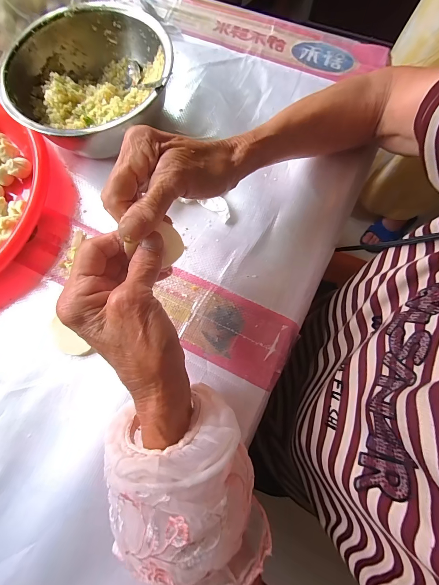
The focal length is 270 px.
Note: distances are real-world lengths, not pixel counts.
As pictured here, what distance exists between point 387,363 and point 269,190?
21.3 cm

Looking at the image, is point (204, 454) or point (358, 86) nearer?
point (204, 454)

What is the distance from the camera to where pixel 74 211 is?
308 mm

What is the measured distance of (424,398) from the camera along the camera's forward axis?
166mm

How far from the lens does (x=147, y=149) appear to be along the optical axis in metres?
0.17

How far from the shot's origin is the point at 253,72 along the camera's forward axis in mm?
361

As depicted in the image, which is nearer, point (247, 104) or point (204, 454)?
point (204, 454)

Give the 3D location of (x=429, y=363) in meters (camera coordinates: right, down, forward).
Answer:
(0.129, 0.043, 0.179)

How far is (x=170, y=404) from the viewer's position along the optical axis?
16.5 cm

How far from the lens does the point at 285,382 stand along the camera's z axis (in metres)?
0.39

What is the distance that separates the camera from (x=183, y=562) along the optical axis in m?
0.16

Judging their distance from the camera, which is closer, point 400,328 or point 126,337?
point 126,337

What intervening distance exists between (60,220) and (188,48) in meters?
0.31

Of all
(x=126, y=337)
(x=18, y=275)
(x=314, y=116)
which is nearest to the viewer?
(x=126, y=337)

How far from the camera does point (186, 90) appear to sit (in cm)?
36.1

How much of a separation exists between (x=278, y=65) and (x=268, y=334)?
1.201ft

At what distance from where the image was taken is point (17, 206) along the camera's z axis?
0.935ft

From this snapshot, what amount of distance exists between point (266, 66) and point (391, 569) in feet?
1.70

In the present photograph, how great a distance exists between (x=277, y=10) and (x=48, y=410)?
2288 millimetres

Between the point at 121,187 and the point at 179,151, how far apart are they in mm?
45

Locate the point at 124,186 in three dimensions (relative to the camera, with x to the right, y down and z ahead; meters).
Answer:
(-0.064, -0.071, 0.171)

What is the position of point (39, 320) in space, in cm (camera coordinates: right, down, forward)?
(-19.8, 2.9, 28.2)

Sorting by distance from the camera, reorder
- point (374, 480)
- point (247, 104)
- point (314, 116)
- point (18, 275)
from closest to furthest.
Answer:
1. point (374, 480)
2. point (314, 116)
3. point (18, 275)
4. point (247, 104)
